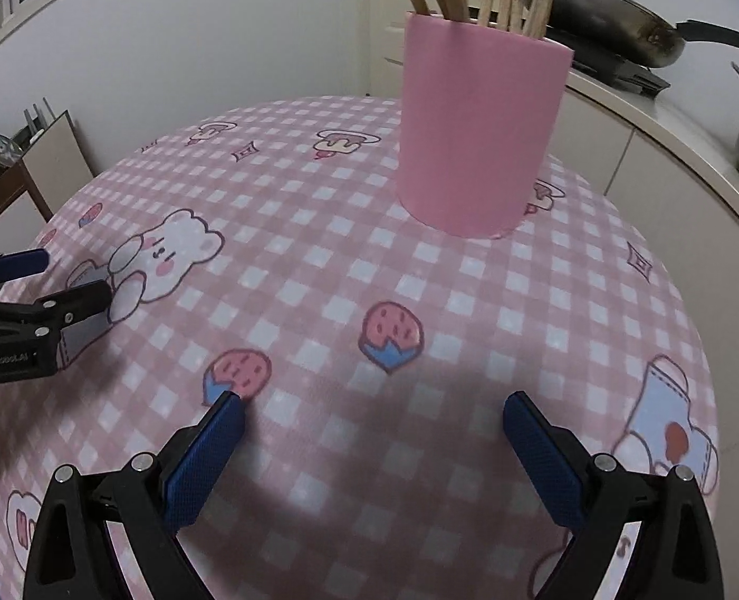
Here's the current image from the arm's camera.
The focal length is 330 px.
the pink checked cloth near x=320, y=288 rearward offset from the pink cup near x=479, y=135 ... 2.7cm
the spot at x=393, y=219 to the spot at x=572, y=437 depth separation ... 9.9cm
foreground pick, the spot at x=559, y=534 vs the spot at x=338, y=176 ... the spot at x=559, y=534
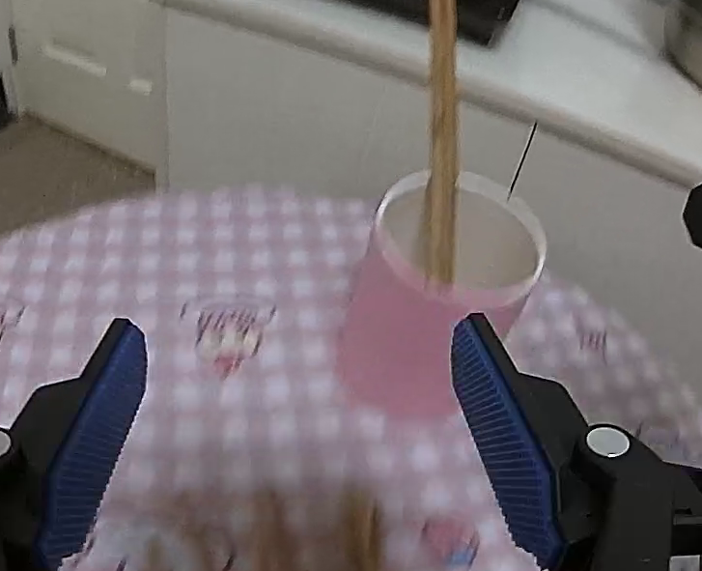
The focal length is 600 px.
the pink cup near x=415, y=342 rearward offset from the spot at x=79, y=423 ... 18.0cm
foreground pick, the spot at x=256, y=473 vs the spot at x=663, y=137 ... the spot at x=256, y=473
